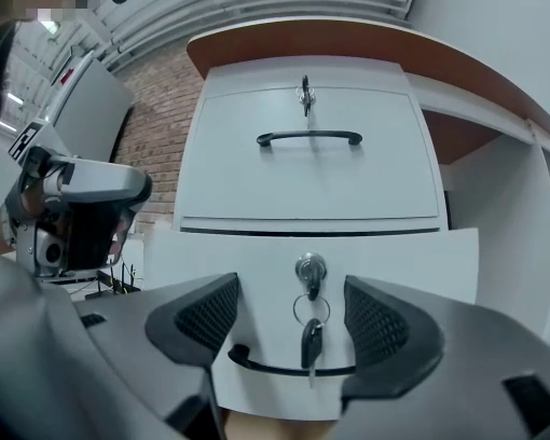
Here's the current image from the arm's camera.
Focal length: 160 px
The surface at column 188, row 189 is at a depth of 18.8 cm.
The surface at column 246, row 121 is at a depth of 18.2 cm.
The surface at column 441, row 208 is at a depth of 13.4 cm.
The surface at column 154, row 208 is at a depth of 85.8 cm.
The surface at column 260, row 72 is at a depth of 18.6 cm.
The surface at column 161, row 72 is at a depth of 100.7 cm.
